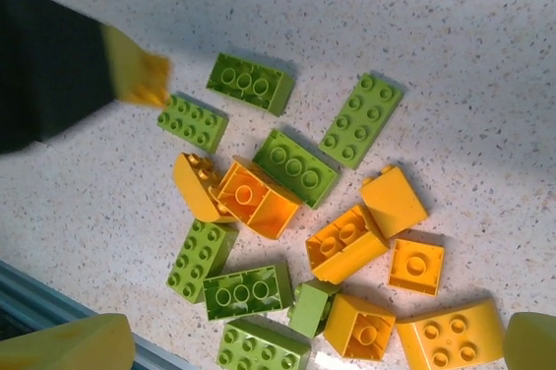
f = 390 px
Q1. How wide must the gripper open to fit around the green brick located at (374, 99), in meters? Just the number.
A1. 0.033

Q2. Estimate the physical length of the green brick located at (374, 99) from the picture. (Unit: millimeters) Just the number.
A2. 64

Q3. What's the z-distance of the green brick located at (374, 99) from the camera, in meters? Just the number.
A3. 0.270

